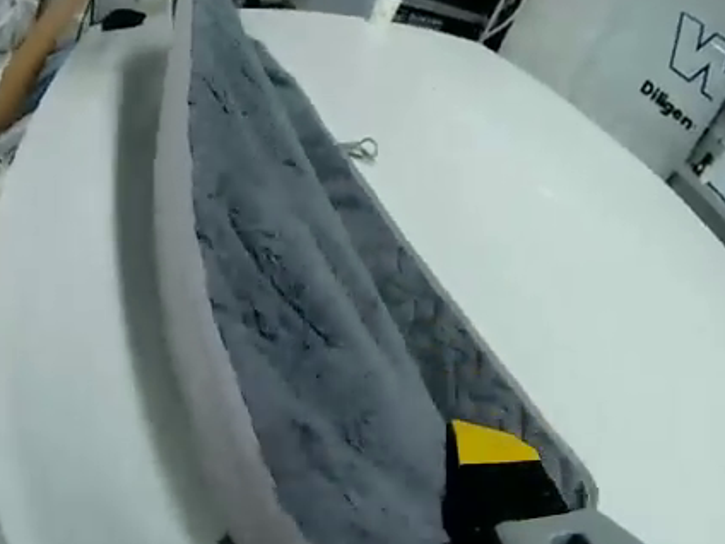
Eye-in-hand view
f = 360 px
- Depth-wise, which is further back, the point at x=601, y=298 or the point at x=671, y=168?
Options: the point at x=601, y=298 | the point at x=671, y=168
- the point at x=671, y=168
- Which is the more distant of the point at x=510, y=216 and the point at x=495, y=276?
Options: the point at x=510, y=216 | the point at x=495, y=276
- the point at x=510, y=216
- Tell me how far into the scene the point at x=582, y=100 sits, measured from the camera.
Options: 206.2 cm | 900.2 cm | 98.7 cm | 430.8 cm
- 206.2 cm
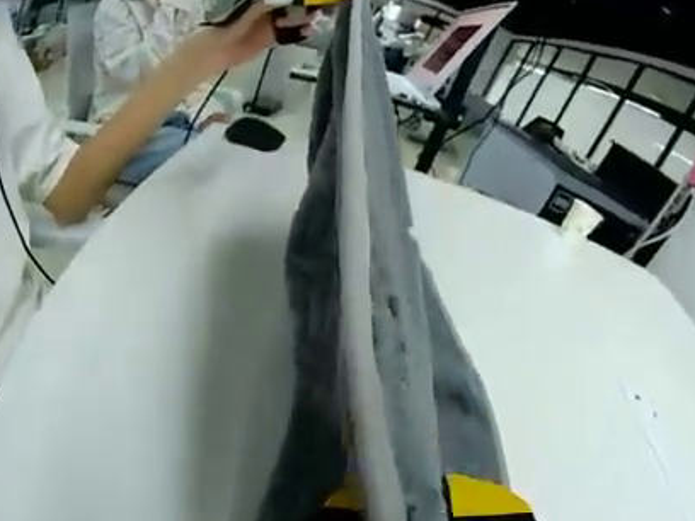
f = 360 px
- Depth-wise, which is further back, the point at x=661, y=147 or the point at x=522, y=101?
Options: the point at x=522, y=101 | the point at x=661, y=147
- the point at x=522, y=101
- Which is the more distant of the point at x=573, y=310 and the point at x=261, y=29?
Options: the point at x=261, y=29 | the point at x=573, y=310
- the point at x=573, y=310
- Tell me how far into the scene the point at x=516, y=193 sits, measured from the camera.
Options: 69.8 cm | 219.5 cm | 123.8 cm | 39.4 cm
- 219.5 cm
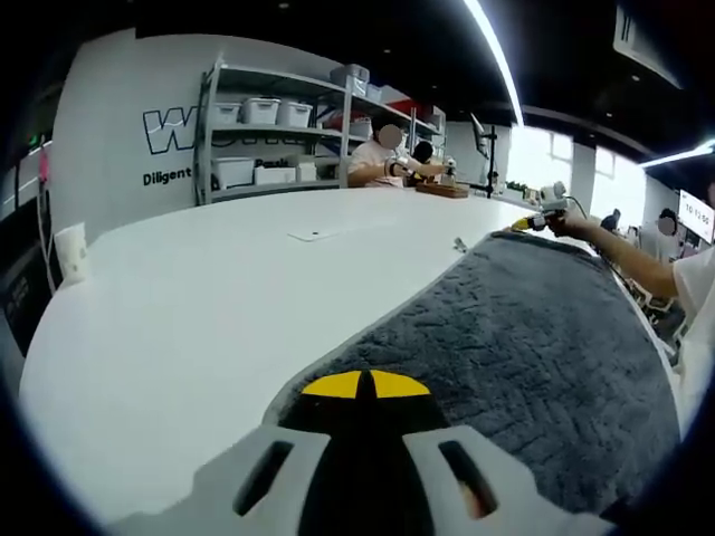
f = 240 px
- Depth-wise, which is further back, the point at x=283, y=240 or the point at x=400, y=191?
Options: the point at x=400, y=191 | the point at x=283, y=240
- the point at x=400, y=191
- Which is the more distant of the point at x=470, y=408 and the point at x=163, y=211?
Options: the point at x=470, y=408 | the point at x=163, y=211
- the point at x=163, y=211
- Tell me how far into the scene the point at x=260, y=187 sits, measured from the camera.
Options: 140.2 cm | 196.8 cm
- 196.8 cm
